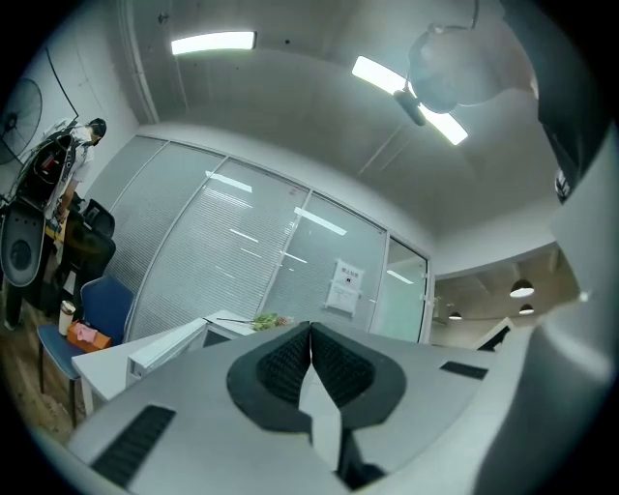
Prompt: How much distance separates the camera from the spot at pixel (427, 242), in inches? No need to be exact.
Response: 84 inches

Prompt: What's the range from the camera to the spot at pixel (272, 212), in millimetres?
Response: 1525 millimetres

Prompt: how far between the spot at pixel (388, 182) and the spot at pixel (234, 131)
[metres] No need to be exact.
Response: 2.65 metres

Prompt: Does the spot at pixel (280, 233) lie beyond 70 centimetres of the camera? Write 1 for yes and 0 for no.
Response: 1

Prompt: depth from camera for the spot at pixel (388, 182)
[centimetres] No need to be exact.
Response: 221 centimetres

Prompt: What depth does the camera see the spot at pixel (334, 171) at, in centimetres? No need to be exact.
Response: 195 centimetres

